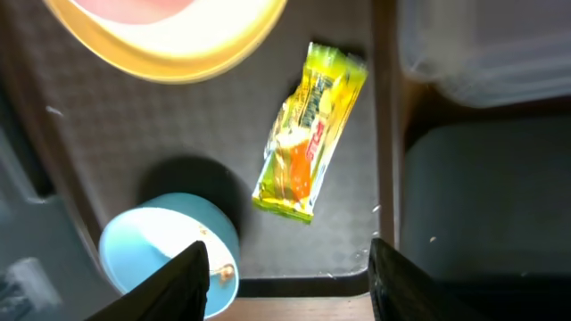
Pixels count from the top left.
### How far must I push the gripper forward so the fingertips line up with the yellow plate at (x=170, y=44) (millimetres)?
153mm in the pointing direction.

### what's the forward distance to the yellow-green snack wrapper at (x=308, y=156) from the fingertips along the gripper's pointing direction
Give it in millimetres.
That'd be 132mm.

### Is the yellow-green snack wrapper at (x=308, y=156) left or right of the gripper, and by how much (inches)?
For the yellow-green snack wrapper at (x=308, y=156): 0.7in to the right.

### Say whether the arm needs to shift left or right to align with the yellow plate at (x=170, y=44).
Easy: left.

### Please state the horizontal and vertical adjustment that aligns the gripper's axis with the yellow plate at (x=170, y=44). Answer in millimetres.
In the tool frame, pointing the fingers straight at the yellow plate at (x=170, y=44) calls for a shift of 82mm to the left and 60mm up.

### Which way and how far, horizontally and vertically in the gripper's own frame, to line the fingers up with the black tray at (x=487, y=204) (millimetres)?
To center the black tray at (x=487, y=204) on the tool axis, the gripper moves 161mm to the right and 56mm down.

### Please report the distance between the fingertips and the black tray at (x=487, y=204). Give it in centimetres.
It's 20.9cm.

